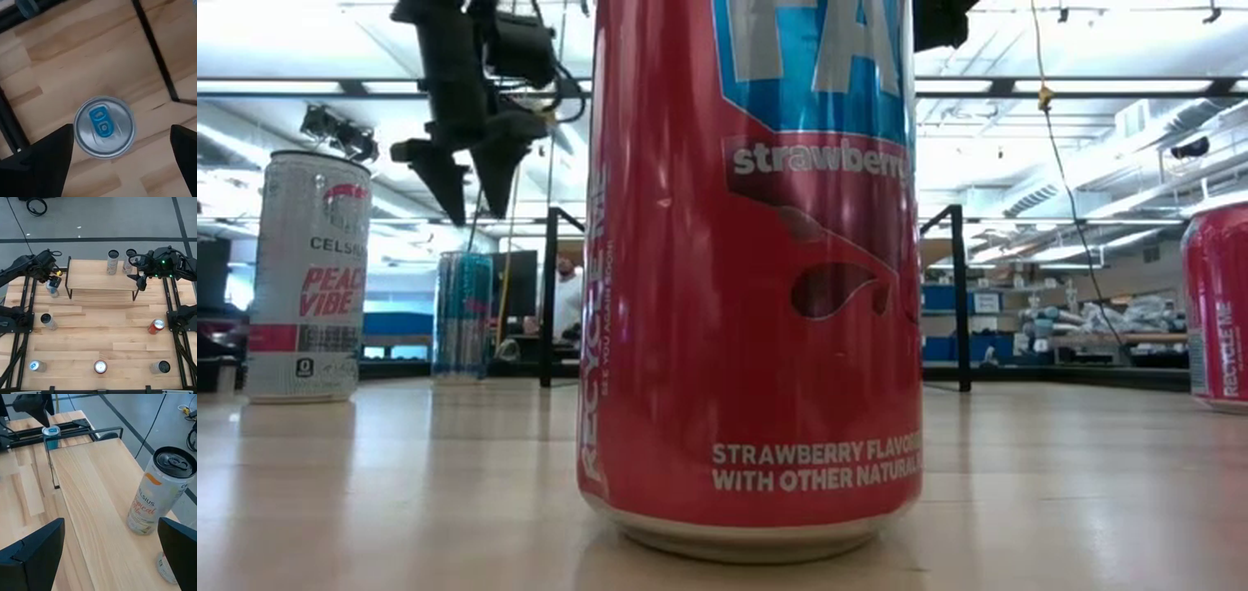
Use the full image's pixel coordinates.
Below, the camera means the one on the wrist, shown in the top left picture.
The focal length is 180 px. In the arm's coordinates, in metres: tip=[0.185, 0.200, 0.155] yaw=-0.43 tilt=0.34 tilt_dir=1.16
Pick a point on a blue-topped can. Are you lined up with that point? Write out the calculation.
Blue-topped can: pixel (104, 127)
Spot straight below the gripper: (122, 125)
Offset right in the image ~ -0.015 m
Offset up in the image ~ -0.001 m
Image right, in the arm's axes = (cos(yaw), sin(yaw)) = (cos(-0.43), sin(-0.43)) = (0.909, -0.417)
Image up, in the arm's axes = (-sin(yaw), cos(yaw)) = (0.417, 0.909)
Move = offset right * image right + offset up * image up = -0.015 * (0.909, -0.417) + (-0.001) * (0.417, 0.909) = (-0.014, 0.005) m
New position = tip + move = (0.185, 0.200) + (-0.014, 0.005) = (0.171, 0.205) m
Distance to move = sqrt((-0.014)**2 + 0.005**2) = 0.015 m
Lined up (within 0.02 m)? 0.015 < 0.02, so yes
